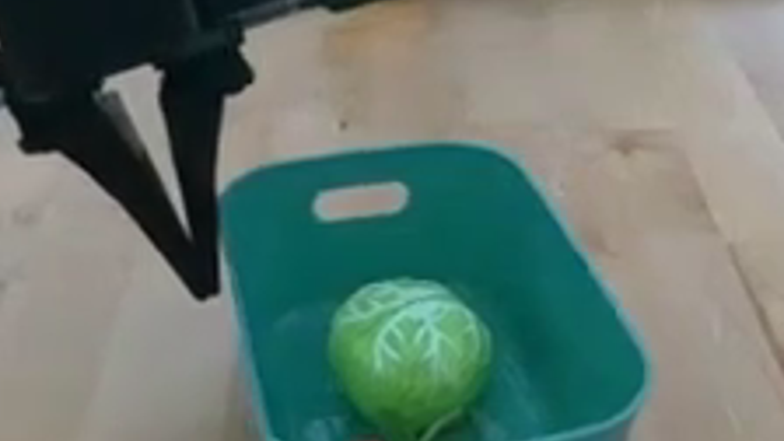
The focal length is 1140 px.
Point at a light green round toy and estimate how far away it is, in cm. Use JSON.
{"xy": [407, 344], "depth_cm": 32.3}
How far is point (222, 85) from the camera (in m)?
0.332
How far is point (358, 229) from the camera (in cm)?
37.4
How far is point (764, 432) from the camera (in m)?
0.348
